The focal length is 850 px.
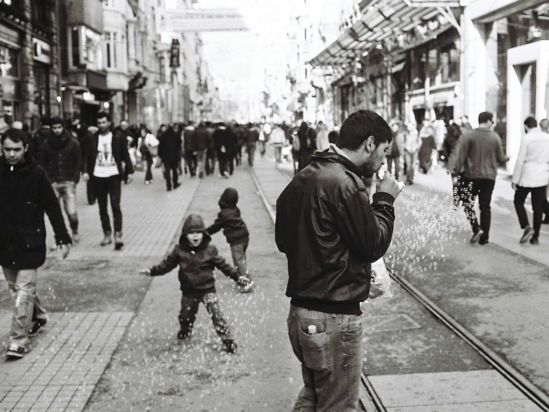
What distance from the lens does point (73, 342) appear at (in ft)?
21.7

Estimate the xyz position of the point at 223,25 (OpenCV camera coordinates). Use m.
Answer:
(-3.85, -13.59, 64.09)

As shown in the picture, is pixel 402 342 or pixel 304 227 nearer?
pixel 304 227

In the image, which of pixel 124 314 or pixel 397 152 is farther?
pixel 397 152

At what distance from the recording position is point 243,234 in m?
8.66

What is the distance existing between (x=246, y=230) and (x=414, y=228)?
16.1ft

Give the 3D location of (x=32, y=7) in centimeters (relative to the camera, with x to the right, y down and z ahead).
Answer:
(-835, -685, 2943)

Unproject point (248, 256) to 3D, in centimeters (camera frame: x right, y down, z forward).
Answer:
(-33, 64, 1073)

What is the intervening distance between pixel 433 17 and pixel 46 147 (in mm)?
19866

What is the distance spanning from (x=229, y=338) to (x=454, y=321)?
198 cm

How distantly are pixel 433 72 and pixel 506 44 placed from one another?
5944 millimetres

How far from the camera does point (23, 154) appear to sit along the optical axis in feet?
21.5

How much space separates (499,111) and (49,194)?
1995 cm

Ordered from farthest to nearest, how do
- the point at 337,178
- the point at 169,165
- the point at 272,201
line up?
the point at 169,165 > the point at 272,201 > the point at 337,178

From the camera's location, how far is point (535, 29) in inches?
868

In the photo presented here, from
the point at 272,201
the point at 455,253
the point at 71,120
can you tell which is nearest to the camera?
the point at 455,253

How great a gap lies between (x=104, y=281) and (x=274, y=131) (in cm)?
2296

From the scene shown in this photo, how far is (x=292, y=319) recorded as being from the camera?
353cm

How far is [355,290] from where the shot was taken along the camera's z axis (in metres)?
3.40

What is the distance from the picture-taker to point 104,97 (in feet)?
142

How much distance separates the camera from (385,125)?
11.3 ft

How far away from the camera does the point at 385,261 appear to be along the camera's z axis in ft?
32.7

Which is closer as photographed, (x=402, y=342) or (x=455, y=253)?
(x=402, y=342)
